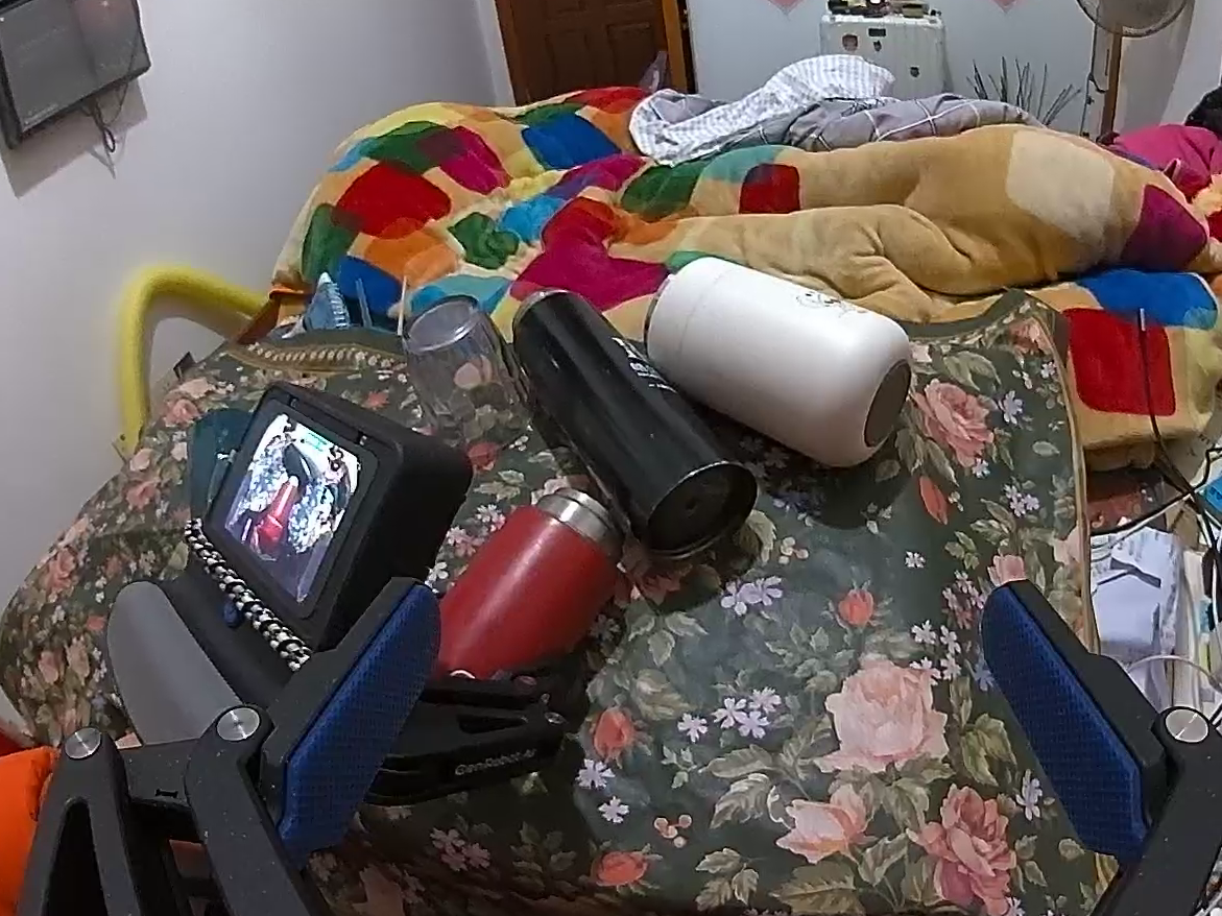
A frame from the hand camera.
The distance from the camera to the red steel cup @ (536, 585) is 25.8 cm.
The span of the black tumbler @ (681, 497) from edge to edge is 5.9 cm.
